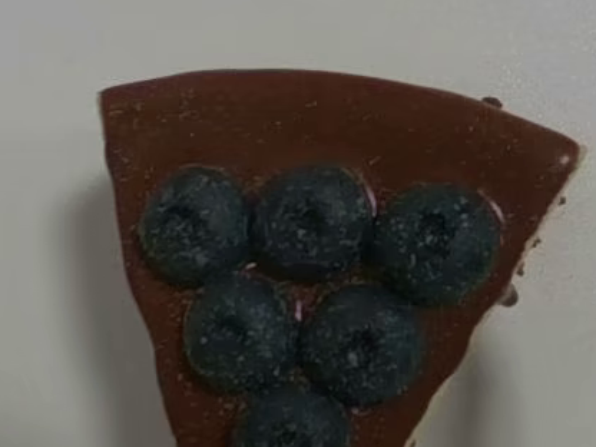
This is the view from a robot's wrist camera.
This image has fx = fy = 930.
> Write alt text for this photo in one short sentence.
A slice of chocolate cake topped with blueberries sits on a pale surface.
> depth of the spot at (181, 280)
13.0 centimeters
> What distance separates the spot at (13, 403) from the spot at (331, 265)?
8.5 centimeters
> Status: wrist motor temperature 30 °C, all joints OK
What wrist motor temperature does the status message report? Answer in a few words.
30 °C
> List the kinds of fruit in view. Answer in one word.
Blueberries
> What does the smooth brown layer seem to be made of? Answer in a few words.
Chocolate or chocolate glaze
